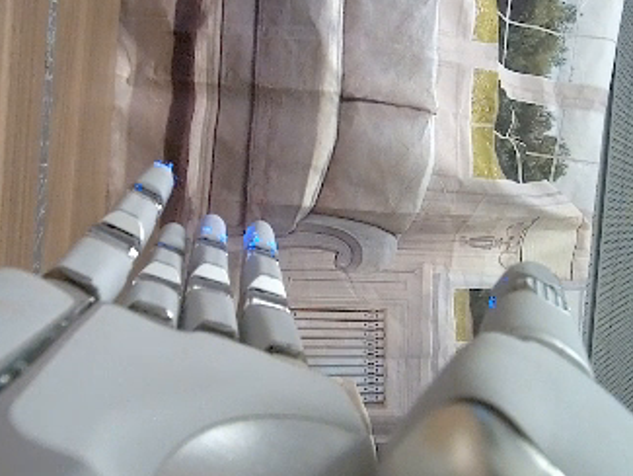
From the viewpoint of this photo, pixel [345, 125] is 59.5 cm away.
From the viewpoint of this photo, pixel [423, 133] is 63.1 cm away.
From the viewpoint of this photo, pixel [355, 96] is 59.7 cm away.
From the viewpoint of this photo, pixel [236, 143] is 57.8 cm away.
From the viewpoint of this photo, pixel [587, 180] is 81.2 cm away.
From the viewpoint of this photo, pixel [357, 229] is 66.4 cm away.
